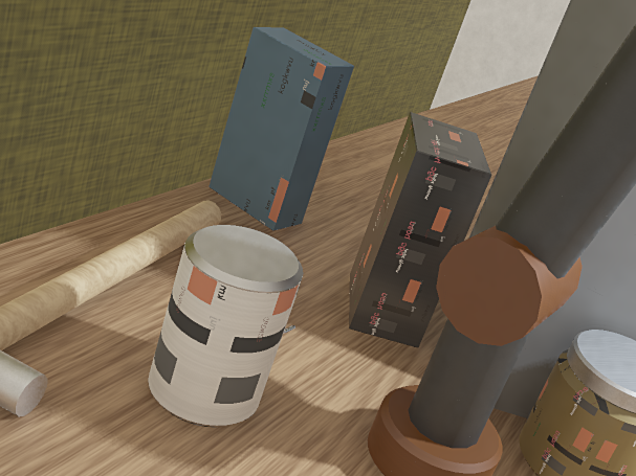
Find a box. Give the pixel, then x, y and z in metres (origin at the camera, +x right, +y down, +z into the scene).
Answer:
(416,228), at (0.075, -0.007, 0.677)

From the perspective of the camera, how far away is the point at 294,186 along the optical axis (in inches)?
32.38

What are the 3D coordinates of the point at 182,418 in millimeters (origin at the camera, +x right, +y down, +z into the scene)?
(-84, 112, 557)

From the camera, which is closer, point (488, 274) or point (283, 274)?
point (488, 274)

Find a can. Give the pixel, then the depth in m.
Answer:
(223, 324), 0.525 m

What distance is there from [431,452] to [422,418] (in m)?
0.023

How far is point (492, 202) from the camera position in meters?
0.839

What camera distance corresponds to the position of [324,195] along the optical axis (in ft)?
3.103

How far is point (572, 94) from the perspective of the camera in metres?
0.687

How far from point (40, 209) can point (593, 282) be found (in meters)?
0.724

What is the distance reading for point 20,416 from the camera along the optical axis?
525mm

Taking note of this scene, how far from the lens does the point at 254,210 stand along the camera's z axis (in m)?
0.844

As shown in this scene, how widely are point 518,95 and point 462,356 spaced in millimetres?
1185

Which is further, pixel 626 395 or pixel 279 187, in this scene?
pixel 279 187

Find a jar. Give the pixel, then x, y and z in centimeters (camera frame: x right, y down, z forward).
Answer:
[601,414], at (18.6, 11.6, 57.3)

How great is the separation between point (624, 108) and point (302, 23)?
3.416ft

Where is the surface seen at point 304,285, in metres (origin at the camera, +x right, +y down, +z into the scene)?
(-0.012, 0.040, 0.761)

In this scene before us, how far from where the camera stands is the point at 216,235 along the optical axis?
552 millimetres

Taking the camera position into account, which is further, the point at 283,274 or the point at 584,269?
the point at 584,269

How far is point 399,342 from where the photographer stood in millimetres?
723
